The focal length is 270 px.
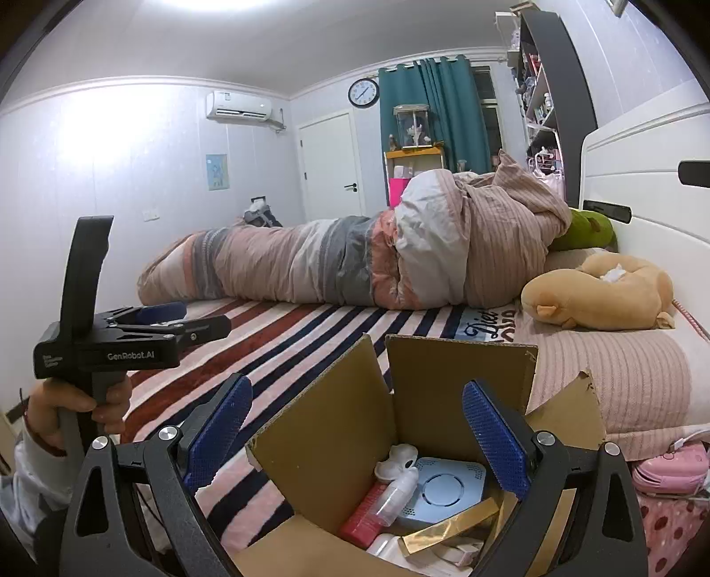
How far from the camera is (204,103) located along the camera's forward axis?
2.03m

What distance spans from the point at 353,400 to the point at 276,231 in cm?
76.4

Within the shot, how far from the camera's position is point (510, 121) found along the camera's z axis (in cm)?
204.0

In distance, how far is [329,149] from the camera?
3.16 meters

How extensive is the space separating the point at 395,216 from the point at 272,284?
41.5 cm

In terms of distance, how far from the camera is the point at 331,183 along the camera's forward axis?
3335 millimetres

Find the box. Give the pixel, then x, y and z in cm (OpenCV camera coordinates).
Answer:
[320,444], at (-2.6, 10.6, 18.5)

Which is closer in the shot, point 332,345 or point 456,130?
point 332,345

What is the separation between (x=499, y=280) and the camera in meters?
0.58

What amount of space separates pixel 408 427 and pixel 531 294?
1.061 feet

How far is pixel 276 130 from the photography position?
2985 millimetres

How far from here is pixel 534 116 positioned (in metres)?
1.52

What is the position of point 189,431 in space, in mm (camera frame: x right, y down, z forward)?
(-52, 41, 68)

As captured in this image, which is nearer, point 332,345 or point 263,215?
point 332,345

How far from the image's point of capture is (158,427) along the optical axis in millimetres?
348

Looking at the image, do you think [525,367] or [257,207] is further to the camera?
[257,207]

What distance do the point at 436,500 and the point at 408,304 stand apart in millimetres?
538

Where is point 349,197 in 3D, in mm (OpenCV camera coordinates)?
(-67, -1340, 3299)
